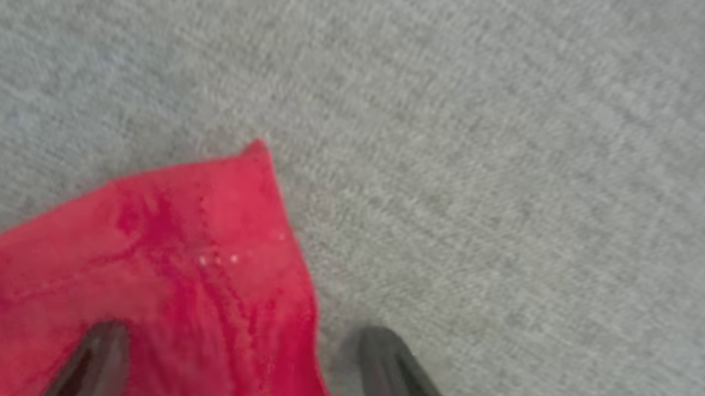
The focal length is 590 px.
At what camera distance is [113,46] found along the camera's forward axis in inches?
3.35

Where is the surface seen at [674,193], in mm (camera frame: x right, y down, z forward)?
(56, 0, 120)

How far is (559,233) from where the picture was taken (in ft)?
0.37

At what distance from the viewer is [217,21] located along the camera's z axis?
0.09 meters

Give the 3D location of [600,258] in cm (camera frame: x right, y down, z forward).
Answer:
(4.3, 1.1, 11.5)

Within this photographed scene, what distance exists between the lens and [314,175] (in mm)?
96

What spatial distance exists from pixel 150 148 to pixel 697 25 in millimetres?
99

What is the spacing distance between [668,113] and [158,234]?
0.09m

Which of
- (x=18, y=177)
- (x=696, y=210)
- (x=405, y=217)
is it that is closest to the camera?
(x=18, y=177)

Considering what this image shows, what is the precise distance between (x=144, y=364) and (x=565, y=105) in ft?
0.27

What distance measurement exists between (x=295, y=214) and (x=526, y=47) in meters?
0.05

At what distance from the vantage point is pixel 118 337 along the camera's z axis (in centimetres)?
7.9

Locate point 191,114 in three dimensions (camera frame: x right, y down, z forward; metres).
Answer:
(-0.024, -0.013, 0.089)

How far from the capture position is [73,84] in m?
0.08

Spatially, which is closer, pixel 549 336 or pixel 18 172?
pixel 18 172

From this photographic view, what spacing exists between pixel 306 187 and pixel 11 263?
4.7 cm

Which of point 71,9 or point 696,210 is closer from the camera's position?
point 71,9

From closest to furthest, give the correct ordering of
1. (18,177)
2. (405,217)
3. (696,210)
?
1. (18,177)
2. (405,217)
3. (696,210)

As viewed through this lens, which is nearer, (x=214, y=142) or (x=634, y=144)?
(x=214, y=142)

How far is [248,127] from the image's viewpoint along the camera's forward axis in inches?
3.63

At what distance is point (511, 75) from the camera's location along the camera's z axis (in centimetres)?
10.9

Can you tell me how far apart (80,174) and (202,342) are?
1.23 inches

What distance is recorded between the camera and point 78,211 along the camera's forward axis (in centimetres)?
8.1
